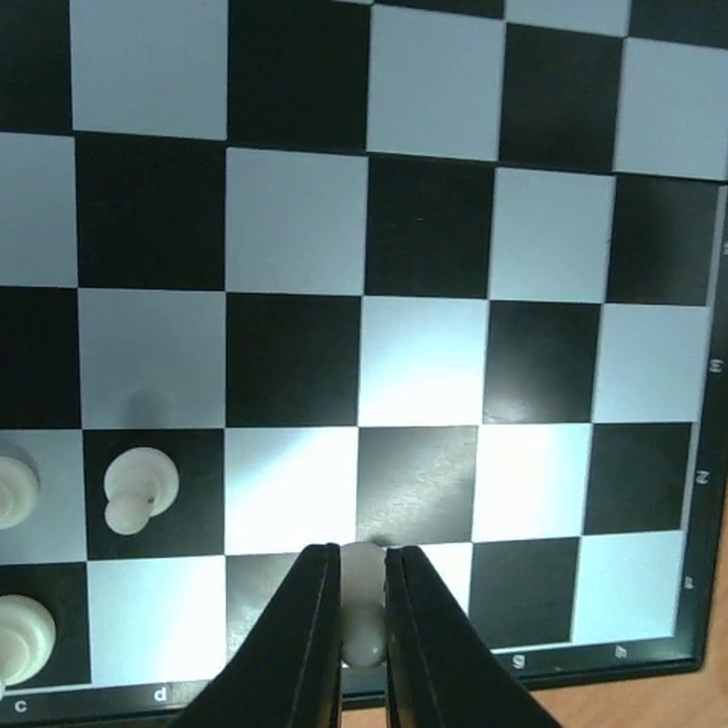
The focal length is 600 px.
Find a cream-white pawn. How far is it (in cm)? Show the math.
Position in the image: (143, 473)
Edge pixels: (105, 491), (178, 491)
Span in pixels = 178 - 105 = 73 px
Actual span ≈ 1.5 cm
Distance = focal length · actual span / span in pixels = 600 · 1.5 / 73 = 12.3 cm
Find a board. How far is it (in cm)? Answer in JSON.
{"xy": [399, 264], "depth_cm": 13.9}
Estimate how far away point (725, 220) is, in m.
0.155
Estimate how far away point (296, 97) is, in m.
0.129
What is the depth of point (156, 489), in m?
0.127
